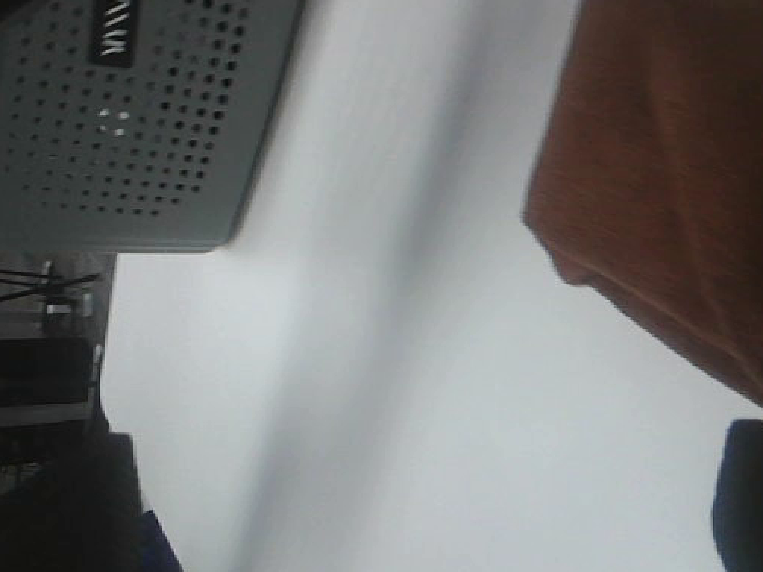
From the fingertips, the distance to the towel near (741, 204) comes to 9.7cm.
